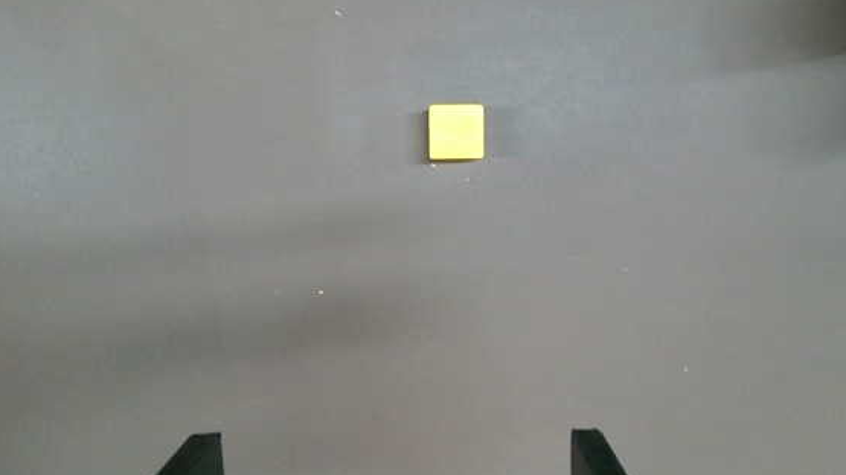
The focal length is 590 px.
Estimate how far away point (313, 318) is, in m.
0.605
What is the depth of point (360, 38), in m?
0.568
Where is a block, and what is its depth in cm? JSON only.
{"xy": [455, 133], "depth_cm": 53.9}
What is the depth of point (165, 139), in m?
0.579
